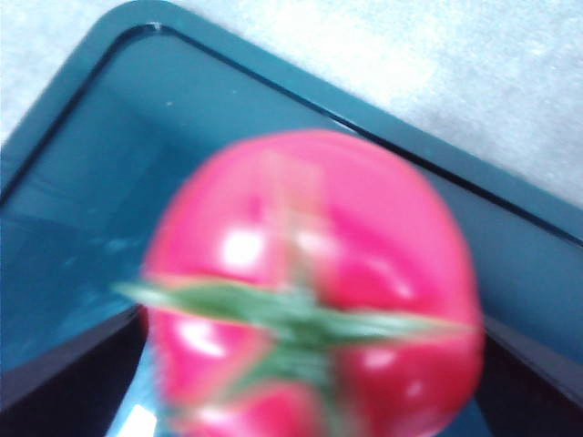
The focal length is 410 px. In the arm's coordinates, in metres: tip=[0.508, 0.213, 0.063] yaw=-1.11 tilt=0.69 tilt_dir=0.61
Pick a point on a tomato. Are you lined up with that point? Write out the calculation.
Tomato: pixel (387, 250)
Where the gripper would land if lowered vertically: (302, 315)
Error right in the image ~ 0.021 m
Error up in the image ~ 0.008 m
Image right, in the arm's axes = (cos(yaw), sin(yaw)) = (cos(-1.11), sin(-1.11)) = (0.445, -0.896)
Image up, in the arm's axes = (-sin(yaw), cos(yaw)) = (0.896, 0.445)
Move = error right * image right + error up * image up = 0.021 * (0.445, -0.896) + 0.008 * (0.896, 0.445) = (0.017, -0.015) m
Target = tip + move = (0.508, 0.213) + (0.017, -0.015) = (0.525, 0.198) m
Distance to move = sqrt(0.017**2 + (-0.015)**2) = 0.023 m
Lined up (within 0.02 m)? 0.023 >= 0.02, so no
